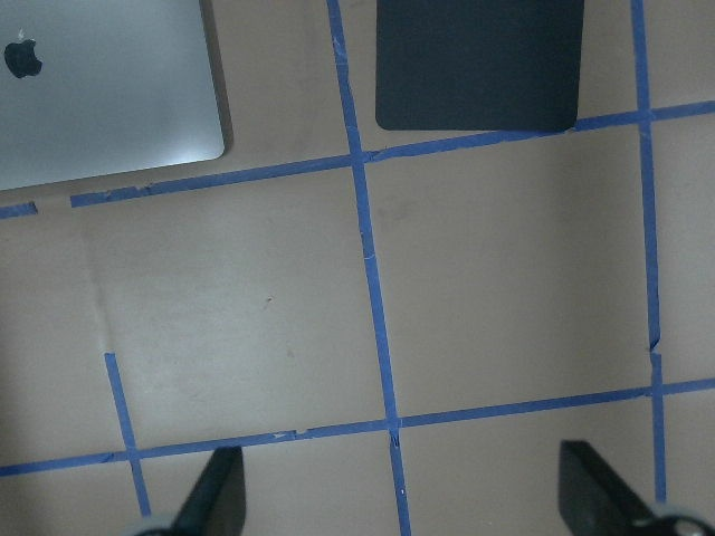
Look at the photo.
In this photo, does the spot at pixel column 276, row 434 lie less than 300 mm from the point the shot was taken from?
no
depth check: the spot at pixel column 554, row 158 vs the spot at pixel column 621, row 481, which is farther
the spot at pixel column 554, row 158
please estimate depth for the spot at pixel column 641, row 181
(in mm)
~434 mm
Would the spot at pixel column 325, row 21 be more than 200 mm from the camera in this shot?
yes
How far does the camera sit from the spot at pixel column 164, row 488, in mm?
~492 mm
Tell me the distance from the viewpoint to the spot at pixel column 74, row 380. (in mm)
~476 mm
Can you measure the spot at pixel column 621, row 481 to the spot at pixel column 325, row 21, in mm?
~398 mm
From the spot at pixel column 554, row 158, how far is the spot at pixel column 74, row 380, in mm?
~469 mm
